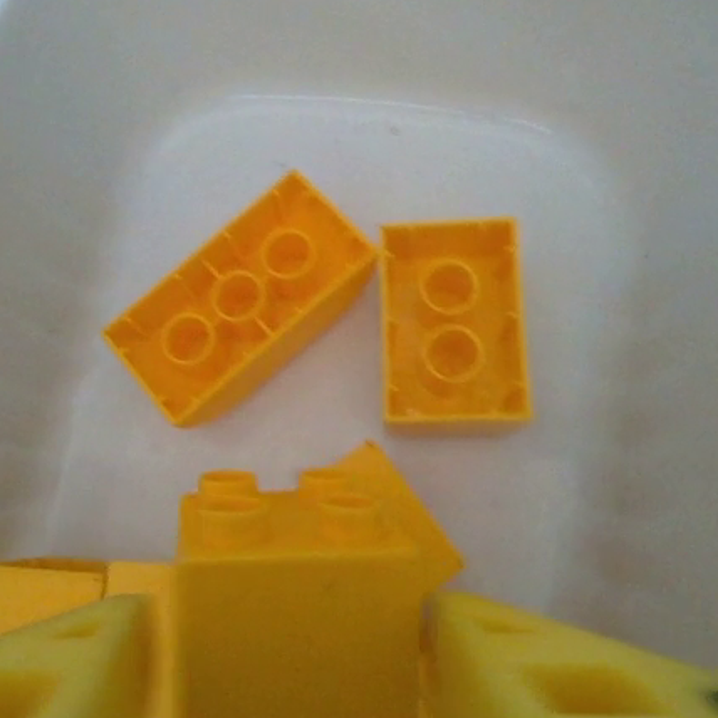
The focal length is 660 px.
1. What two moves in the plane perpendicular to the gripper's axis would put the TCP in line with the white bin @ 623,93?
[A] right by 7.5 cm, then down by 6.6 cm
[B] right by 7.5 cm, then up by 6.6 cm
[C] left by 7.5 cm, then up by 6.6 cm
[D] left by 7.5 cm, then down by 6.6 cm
B
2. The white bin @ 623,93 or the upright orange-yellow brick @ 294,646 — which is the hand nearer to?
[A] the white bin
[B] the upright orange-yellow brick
B
